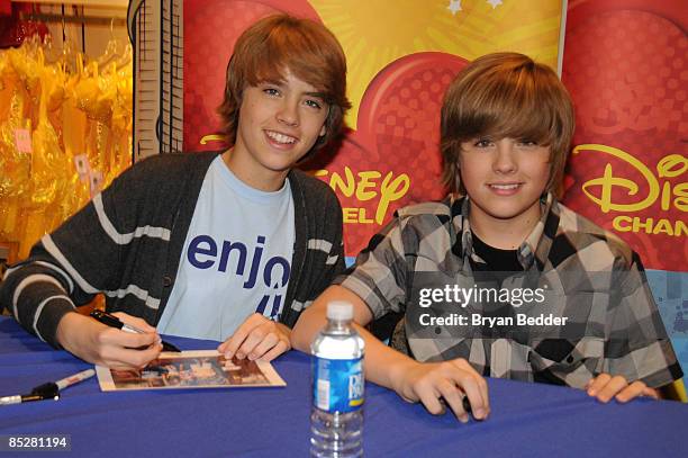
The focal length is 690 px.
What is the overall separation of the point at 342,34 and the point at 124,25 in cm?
113

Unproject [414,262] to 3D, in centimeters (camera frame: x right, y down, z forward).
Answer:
(18, 9, 175)

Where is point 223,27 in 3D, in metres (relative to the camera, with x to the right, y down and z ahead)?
(-0.46, -0.77, 2.64)

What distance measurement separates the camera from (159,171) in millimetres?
1936

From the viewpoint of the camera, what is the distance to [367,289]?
64.9 inches

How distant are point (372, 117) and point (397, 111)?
0.32ft

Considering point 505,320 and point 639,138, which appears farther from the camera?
point 639,138

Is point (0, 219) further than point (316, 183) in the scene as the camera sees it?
Yes

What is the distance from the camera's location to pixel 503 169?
1.66 m

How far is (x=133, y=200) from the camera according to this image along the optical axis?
1869 millimetres

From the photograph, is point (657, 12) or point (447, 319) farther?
point (657, 12)

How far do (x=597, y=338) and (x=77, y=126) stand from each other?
7.60ft

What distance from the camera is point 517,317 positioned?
5.44 feet

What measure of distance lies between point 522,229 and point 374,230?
102cm

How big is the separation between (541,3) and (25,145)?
2230 mm

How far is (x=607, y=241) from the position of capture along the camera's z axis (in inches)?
65.9

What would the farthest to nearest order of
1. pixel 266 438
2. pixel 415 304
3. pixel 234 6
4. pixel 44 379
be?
1. pixel 234 6
2. pixel 415 304
3. pixel 44 379
4. pixel 266 438

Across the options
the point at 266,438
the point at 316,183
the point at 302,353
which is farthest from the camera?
the point at 316,183

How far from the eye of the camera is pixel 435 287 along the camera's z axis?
1733 mm

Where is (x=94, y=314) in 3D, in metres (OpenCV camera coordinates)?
(-0.50, 0.17, 1.39)

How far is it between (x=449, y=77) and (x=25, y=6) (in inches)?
78.0

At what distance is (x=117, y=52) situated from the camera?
298 cm

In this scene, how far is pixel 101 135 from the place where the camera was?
295 cm
